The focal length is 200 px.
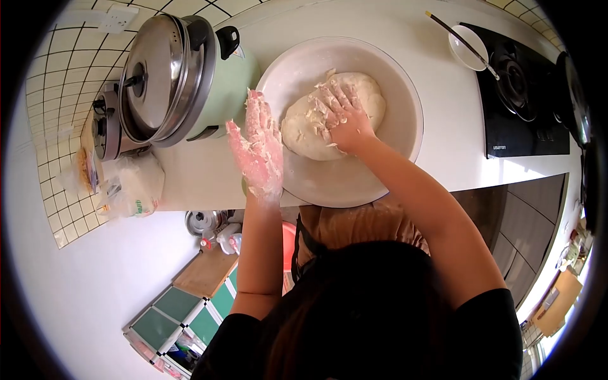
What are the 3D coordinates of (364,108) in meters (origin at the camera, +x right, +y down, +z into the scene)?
(0.133, -0.167, 0.368)

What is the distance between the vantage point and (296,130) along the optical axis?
42.2 centimetres

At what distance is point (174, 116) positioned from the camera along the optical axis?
0.278 metres

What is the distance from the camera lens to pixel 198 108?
0.284 metres

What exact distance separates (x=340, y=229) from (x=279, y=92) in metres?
0.327

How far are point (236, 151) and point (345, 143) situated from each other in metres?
0.218

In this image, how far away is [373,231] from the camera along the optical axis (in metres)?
0.328

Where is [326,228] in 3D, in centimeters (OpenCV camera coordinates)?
(5.2, 8.1, 38.7)

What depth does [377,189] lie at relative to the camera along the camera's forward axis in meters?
0.390

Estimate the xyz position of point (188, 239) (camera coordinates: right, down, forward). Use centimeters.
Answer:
(-90.3, 41.6, 134.4)

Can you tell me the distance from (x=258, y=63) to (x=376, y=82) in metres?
0.290

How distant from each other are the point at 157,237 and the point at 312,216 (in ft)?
4.890

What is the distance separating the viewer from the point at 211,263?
1242 mm

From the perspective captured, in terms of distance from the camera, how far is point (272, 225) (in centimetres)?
29.9

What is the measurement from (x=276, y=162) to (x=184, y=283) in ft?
4.329

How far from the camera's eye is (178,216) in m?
1.411

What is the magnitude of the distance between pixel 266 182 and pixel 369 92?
0.951 feet

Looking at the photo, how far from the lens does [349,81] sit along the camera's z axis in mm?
356
